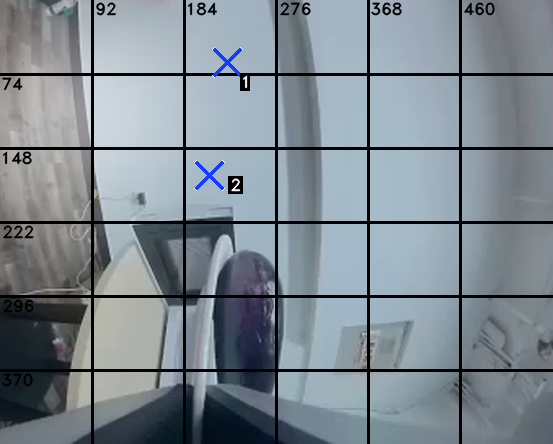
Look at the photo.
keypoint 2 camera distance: 1.45 meters
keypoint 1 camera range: 1.35 meters
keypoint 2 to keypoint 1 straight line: 0.68 meters
